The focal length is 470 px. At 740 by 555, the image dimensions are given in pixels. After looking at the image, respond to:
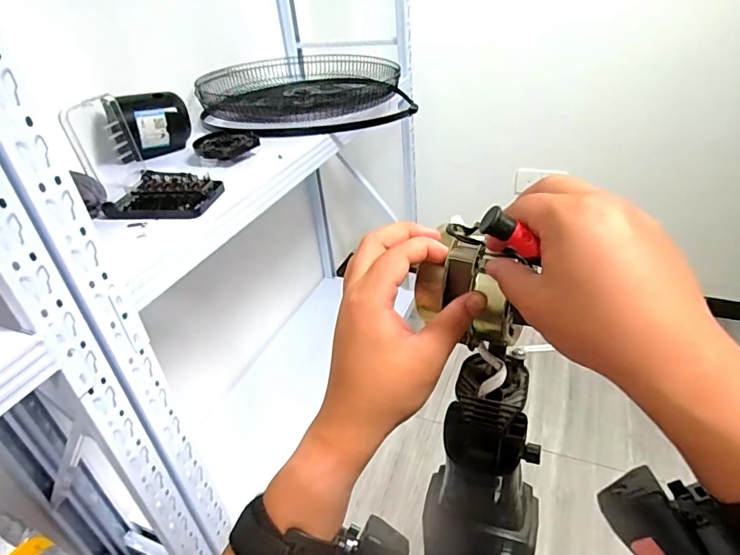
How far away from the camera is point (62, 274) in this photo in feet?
1.713

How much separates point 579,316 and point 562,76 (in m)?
1.757

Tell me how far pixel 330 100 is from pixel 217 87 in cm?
30.3

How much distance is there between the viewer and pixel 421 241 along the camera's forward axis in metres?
0.313

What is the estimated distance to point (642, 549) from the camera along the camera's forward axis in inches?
8.53

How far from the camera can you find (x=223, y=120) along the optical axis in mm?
1242

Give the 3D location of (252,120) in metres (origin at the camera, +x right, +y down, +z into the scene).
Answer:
(-0.314, -0.422, 1.269)

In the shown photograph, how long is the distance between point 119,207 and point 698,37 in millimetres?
1759

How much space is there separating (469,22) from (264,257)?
1.070 metres

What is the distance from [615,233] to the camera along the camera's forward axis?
0.219 m

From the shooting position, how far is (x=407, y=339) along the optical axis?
0.284 metres

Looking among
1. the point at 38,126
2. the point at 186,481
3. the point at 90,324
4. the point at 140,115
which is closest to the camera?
the point at 38,126

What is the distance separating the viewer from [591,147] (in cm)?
177.2

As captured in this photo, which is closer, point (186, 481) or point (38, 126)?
point (38, 126)

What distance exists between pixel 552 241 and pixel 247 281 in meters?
1.322

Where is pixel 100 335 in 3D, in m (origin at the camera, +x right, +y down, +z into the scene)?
(-0.323, 0.070, 0.568)

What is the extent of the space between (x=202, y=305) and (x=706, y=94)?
1.749 m

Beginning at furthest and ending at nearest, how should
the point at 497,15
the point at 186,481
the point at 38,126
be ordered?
the point at 497,15 → the point at 186,481 → the point at 38,126

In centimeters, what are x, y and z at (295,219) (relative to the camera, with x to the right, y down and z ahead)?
(-25.1, -19.8, 159.9)

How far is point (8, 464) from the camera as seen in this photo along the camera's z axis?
870mm

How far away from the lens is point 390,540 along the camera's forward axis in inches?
11.61

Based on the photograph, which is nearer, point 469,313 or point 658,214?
point 469,313

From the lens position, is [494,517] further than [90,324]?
No
